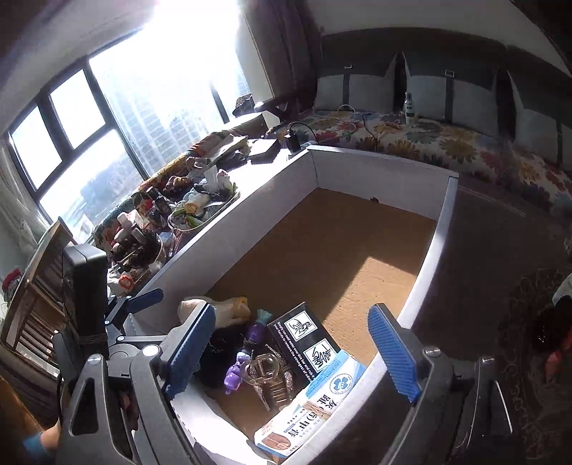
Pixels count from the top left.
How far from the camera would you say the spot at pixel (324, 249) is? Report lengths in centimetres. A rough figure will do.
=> 37
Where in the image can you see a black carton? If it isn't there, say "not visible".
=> (303, 340)
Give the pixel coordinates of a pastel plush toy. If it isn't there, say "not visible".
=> not visible
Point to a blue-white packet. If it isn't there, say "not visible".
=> (314, 401)
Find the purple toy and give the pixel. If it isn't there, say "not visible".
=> (237, 372)
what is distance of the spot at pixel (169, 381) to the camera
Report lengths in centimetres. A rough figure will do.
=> 6
